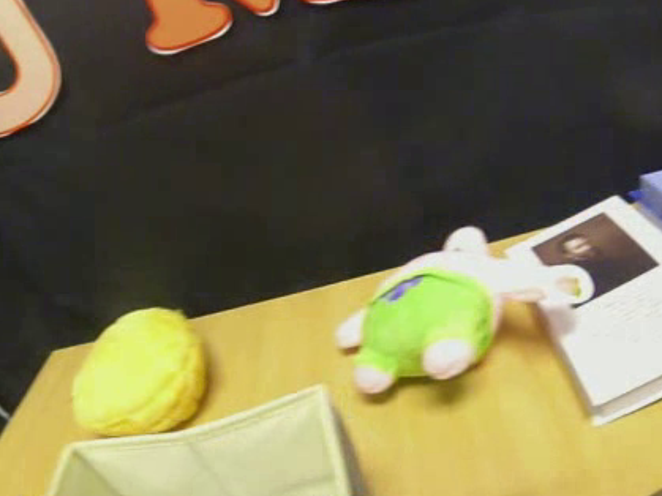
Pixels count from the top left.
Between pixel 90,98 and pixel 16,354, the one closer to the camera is pixel 90,98.
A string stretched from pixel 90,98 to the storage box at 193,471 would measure 60.1 cm.
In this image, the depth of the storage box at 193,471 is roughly 29.9 cm.
